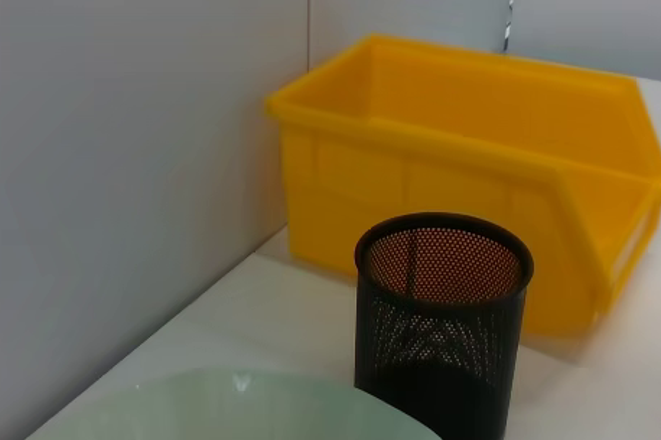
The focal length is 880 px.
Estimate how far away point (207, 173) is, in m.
0.545
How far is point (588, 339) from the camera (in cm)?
52.5
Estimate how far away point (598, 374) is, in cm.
50.0
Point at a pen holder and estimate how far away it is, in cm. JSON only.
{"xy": [445, 325], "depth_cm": 38.9}
